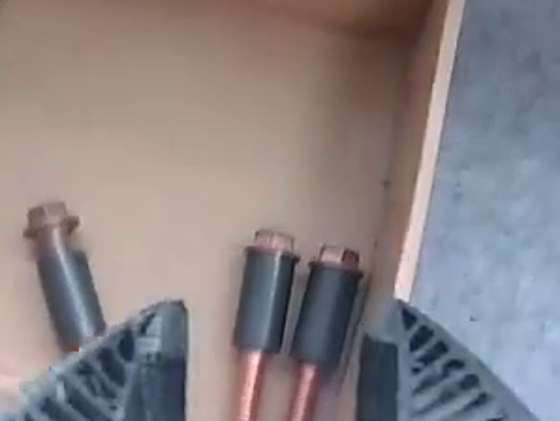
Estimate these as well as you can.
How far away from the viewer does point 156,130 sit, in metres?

0.336 metres.

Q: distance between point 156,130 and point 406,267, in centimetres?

12.4 centimetres.

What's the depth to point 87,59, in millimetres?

344 millimetres.

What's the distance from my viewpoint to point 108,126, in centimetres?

33.6 centimetres.

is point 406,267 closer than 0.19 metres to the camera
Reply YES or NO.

NO.

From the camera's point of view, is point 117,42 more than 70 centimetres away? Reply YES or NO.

NO.

